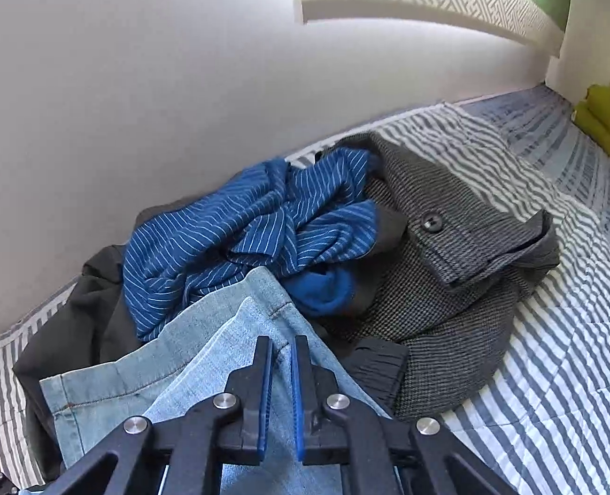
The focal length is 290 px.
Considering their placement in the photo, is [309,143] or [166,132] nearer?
[166,132]

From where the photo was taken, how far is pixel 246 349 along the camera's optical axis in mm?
120

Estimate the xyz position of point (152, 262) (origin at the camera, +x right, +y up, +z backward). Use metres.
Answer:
(-0.102, -0.009, -0.179)

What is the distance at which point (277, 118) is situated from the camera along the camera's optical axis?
0.34m

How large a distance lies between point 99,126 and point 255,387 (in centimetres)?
28.0

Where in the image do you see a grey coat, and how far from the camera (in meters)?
(459,282), 0.172 meters

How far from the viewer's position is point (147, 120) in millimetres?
246

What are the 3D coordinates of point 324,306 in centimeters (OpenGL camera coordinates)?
(1.2, -3.5, -17.2)

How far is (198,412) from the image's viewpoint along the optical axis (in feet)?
0.20

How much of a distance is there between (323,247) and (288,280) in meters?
0.03

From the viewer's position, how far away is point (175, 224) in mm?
194

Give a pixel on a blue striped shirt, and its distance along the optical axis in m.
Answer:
[243,235], 0.180 m

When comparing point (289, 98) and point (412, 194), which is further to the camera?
point (289, 98)

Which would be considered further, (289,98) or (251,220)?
(289,98)

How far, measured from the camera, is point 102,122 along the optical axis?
215 mm

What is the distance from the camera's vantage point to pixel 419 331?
0.616 feet

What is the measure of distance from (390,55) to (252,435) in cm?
47.4

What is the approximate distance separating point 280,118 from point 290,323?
0.980 ft

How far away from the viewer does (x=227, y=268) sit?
0.17 metres
